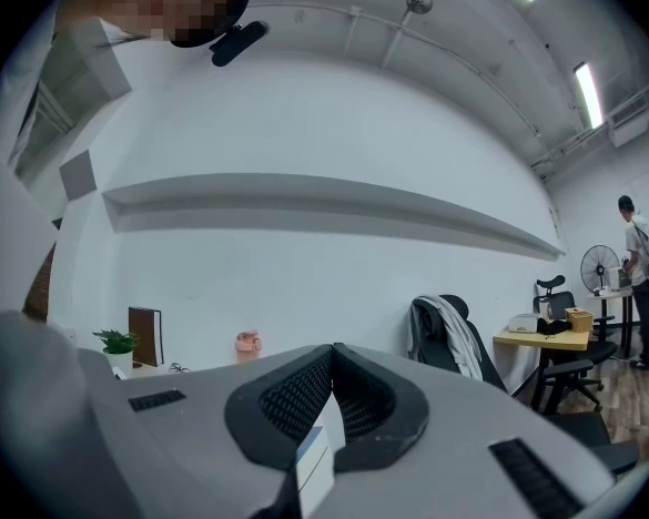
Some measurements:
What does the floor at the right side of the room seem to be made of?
Wood or wood-look planks

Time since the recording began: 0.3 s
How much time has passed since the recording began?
0.3 s

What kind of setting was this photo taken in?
An indoor office or workspace

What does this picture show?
A wide-angle view of a white-walled office-like room with a grey surface, a black gripper, a potted plant, desks and chairs, and a person standing near a fan.

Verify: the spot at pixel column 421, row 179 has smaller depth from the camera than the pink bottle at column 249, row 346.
No

